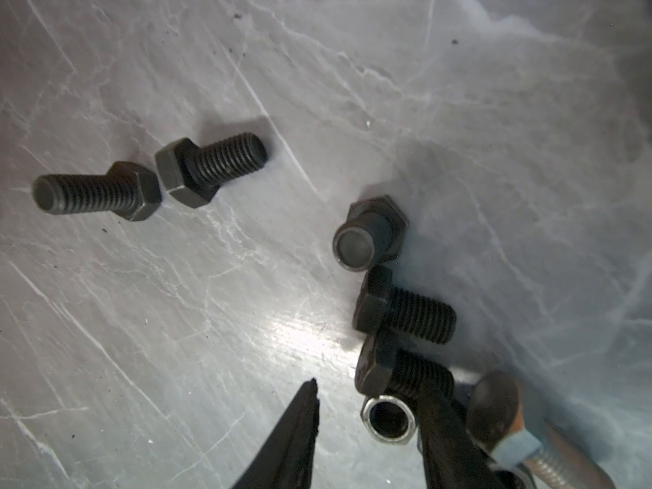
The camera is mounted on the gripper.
A box must be placed so both the silver screw at [553, 464] and the silver nut at [388, 419] are to its left in the image. Which one should it sit just beside, the silver nut at [388, 419] or the silver screw at [553, 464]?
the silver screw
To keep the silver screw at [553, 464] in the shot while discarding one half, left or right, which half goes?
left
